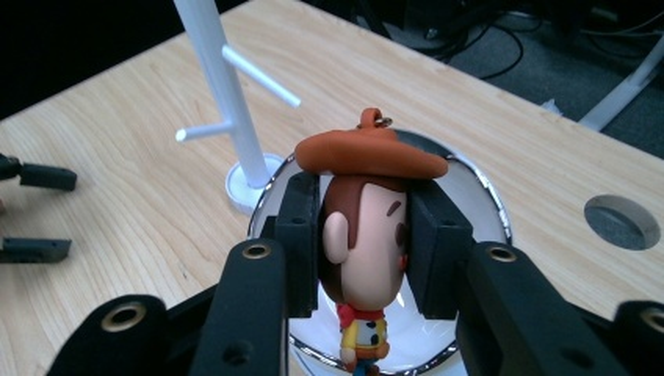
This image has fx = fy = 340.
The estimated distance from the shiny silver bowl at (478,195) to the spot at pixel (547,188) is 16 cm.
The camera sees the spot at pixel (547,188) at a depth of 28 cm.
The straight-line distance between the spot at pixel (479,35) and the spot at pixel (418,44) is 30 cm.
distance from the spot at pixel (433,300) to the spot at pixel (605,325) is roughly 3 cm
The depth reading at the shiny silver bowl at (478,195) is 17 cm.
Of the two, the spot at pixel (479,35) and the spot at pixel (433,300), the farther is the spot at pixel (479,35).
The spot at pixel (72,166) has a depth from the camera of 34 cm.
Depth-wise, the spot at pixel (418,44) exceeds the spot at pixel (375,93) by 112 cm.
